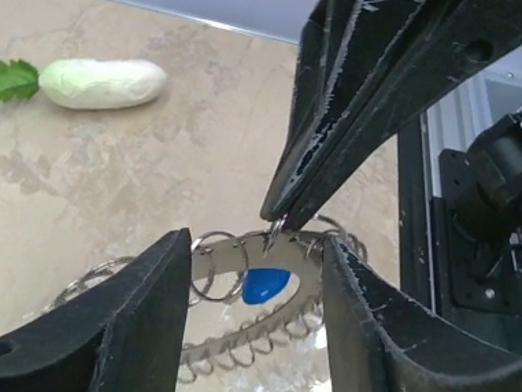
Q: The white radish: how wide? Round it. Reply in plain English.
A: Edge to edge, the white radish spans 0.05m.
Q: Could you estimate how far the white radish is from the camera? Round it. Reply in plain English.
A: Seen from the camera, the white radish lies at a depth of 0.54m.
Q: I need the length of the white radish. Round it. Reply in plain English.
A: The true length of the white radish, not its pixel size, is 0.13m.
